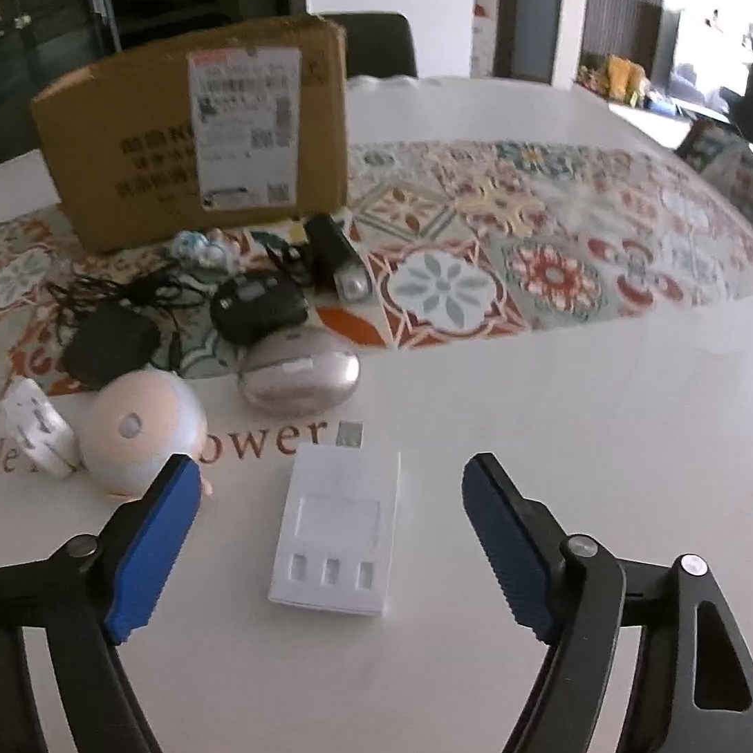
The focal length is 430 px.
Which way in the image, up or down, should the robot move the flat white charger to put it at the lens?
Up.
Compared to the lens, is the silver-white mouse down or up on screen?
Down.
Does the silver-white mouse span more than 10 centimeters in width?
No.
